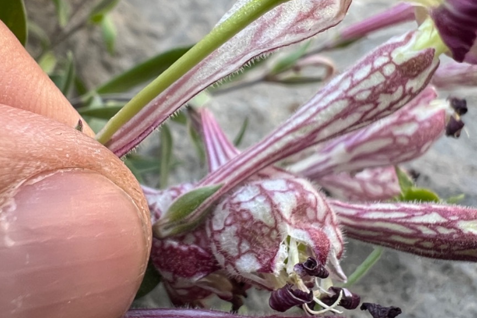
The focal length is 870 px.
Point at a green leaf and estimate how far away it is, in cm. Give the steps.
Location: (143, 71)
Edges: (97, 93), (190, 46)
Size in pixels = √((190 - 97)² + (93 - 46)²) = 104 px
True size ≈ 1.2 cm
Distance from the camera = focal length × true size / size in pixels = 870 × 1.2 / 104 = 10.0 cm
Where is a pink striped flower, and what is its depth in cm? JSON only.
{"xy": [427, 229], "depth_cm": 6.5}
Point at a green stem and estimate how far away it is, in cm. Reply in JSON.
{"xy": [191, 60], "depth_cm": 6.0}
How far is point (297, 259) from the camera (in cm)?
6.0
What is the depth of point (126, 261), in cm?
6.0
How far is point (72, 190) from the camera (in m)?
0.057
